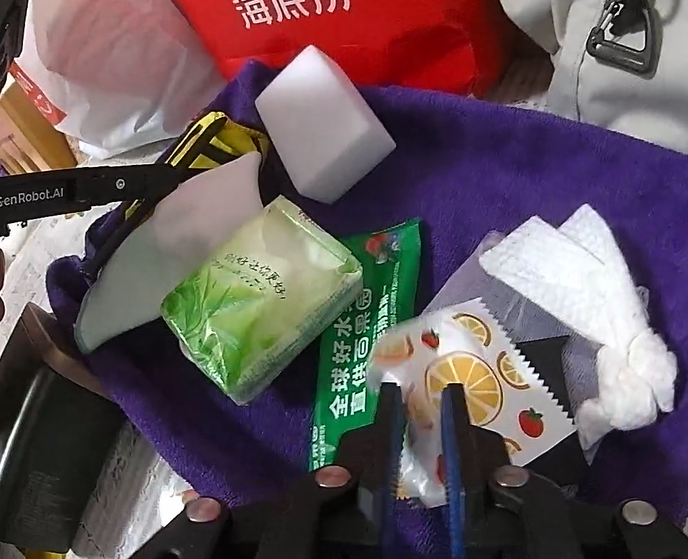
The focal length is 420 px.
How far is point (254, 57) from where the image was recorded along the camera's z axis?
28.3cm

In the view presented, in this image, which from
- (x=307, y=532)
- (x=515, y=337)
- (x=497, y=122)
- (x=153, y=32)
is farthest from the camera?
(x=153, y=32)

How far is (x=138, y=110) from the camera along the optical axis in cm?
32.5

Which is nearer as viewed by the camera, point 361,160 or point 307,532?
point 307,532

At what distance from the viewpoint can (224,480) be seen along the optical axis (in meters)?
0.131

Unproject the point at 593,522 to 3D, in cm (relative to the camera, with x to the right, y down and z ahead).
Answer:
(4.5, 4.6, 5.8)

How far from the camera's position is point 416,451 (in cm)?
12.1

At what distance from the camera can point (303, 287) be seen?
0.512 feet

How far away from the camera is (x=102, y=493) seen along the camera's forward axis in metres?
0.186

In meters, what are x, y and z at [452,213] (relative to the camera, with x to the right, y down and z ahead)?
(0.051, -0.032, 0.193)

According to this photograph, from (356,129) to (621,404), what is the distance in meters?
0.161

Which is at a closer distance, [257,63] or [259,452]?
[259,452]

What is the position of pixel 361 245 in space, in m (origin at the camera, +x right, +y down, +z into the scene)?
(0.009, -0.017, 0.201)

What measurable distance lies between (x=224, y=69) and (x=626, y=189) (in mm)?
317

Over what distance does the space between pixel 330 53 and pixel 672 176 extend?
21.4 centimetres

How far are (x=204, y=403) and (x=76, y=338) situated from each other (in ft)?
0.257

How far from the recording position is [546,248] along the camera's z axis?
0.145 m

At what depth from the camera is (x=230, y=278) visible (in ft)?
0.520

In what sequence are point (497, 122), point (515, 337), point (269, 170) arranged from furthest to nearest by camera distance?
point (269, 170), point (497, 122), point (515, 337)

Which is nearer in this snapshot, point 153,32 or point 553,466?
point 553,466

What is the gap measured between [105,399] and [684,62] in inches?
12.16

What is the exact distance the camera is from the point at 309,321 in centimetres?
15.7

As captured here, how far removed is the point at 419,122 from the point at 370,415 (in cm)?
15.3
